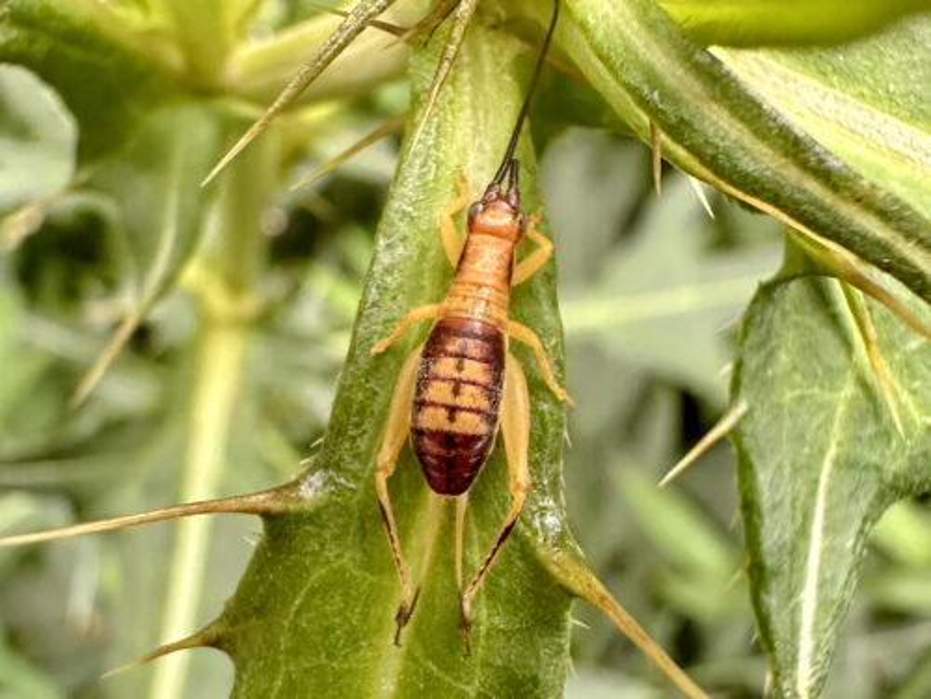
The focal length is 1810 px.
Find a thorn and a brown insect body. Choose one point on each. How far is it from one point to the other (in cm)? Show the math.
Thorn: pixel (874, 353), depth ≈ 5.7 cm
Brown insect body: pixel (468, 351), depth ≈ 6.1 cm
Difference in the image plane ≈ 1.3 cm
Depth difference = 6.1 - 5.7 = 0.4 cm
Distance = √(difference in the image plane² + depth difference²) = √(1.3² + 0.4²) = 1.4 cm
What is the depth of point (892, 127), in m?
0.061
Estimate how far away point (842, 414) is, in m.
0.060
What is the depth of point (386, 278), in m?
0.055
